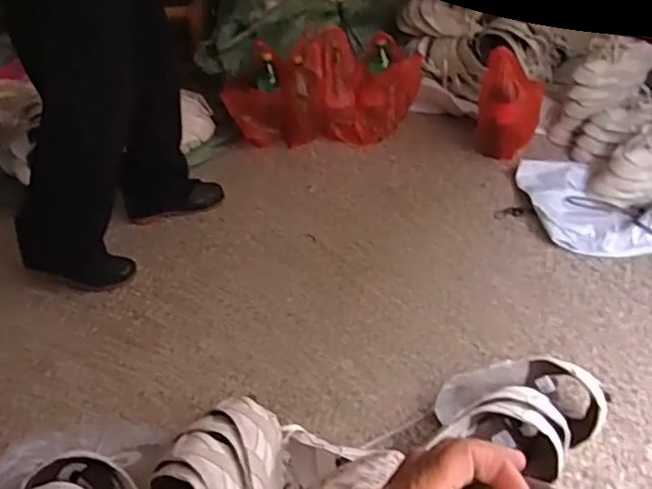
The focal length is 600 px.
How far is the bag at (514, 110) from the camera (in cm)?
153.8
